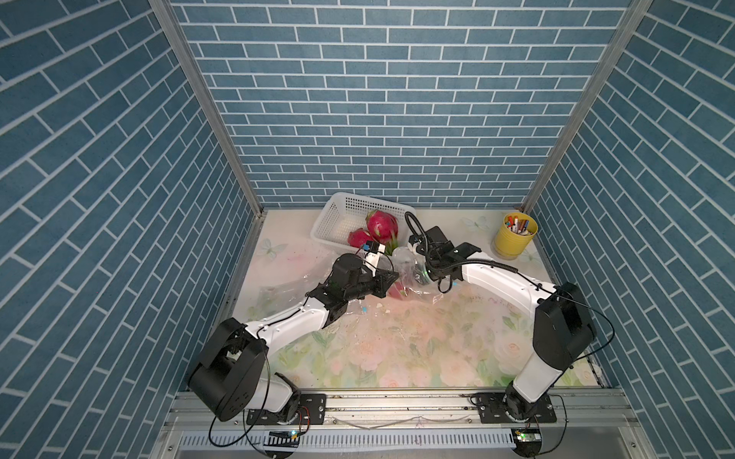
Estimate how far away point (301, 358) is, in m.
0.840
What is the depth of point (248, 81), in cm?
86.0
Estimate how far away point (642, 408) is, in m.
0.727
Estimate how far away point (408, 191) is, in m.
1.201
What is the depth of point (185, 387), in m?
0.816
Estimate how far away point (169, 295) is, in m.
0.743
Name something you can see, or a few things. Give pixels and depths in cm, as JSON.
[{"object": "yellow pen cup", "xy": [516, 230], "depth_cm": 102.8}]
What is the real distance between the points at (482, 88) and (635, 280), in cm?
68.7
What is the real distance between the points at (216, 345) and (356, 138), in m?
0.783
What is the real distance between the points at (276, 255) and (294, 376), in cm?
45.1
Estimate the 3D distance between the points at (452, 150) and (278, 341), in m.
0.866
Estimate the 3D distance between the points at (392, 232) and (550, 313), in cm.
60.5
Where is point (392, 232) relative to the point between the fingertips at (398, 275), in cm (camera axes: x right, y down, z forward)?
-1.3, -12.5, 17.3
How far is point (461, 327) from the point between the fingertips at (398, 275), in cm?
28.3
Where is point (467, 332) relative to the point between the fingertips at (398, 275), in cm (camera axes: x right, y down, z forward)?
22.2, 19.1, 7.0
